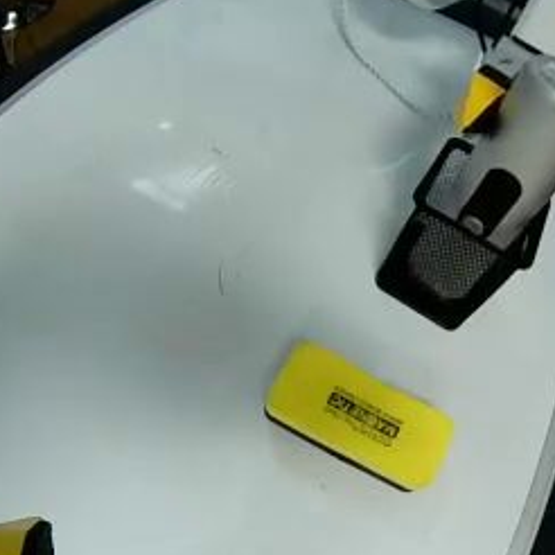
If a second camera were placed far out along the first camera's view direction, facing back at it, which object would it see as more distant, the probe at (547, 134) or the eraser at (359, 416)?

the probe

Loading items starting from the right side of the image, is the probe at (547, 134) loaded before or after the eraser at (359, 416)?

before

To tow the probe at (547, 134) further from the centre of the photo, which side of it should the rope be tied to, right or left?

right

